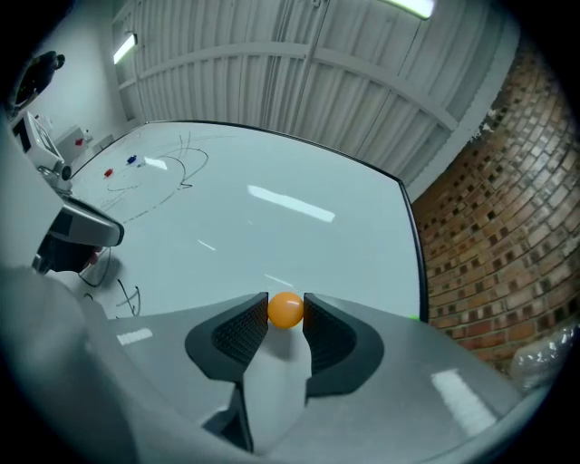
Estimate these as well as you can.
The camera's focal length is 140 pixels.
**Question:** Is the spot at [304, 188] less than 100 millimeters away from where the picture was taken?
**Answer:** no

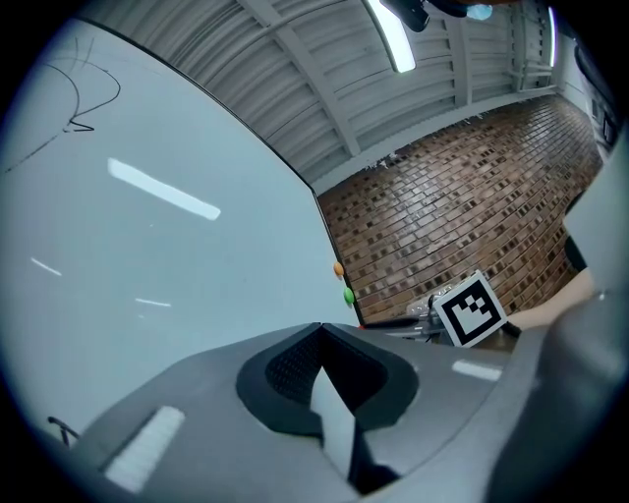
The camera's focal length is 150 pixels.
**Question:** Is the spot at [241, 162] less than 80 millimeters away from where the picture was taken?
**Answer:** no

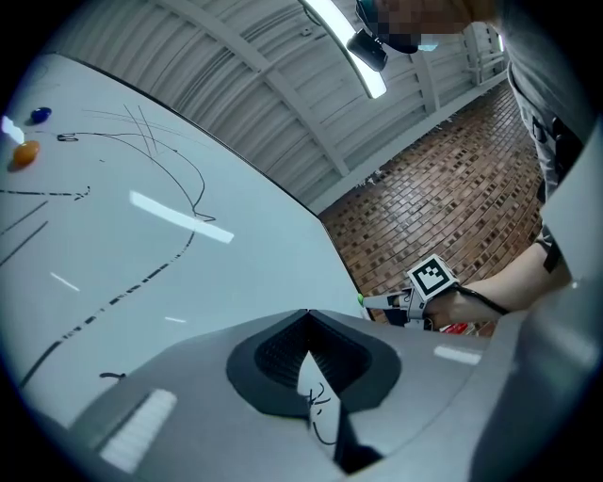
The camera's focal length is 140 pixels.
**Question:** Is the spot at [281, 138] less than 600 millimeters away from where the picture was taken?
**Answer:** no

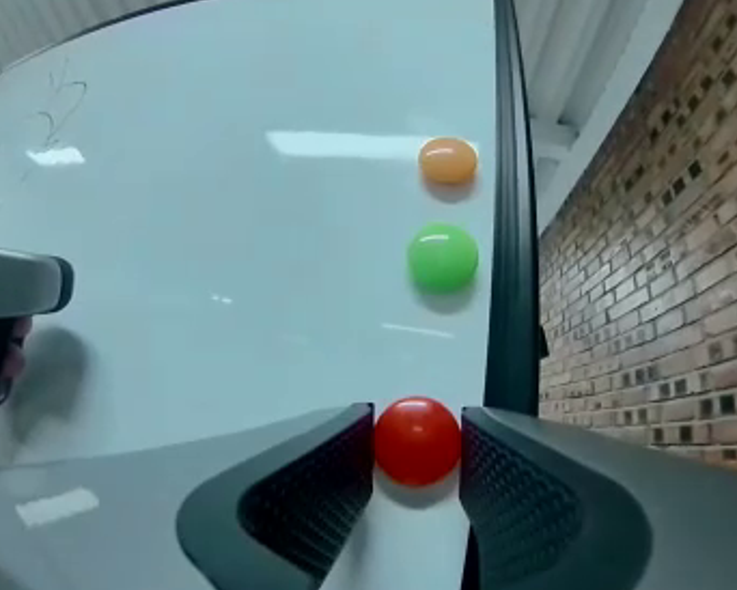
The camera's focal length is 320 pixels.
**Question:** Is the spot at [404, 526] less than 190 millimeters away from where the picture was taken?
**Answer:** yes

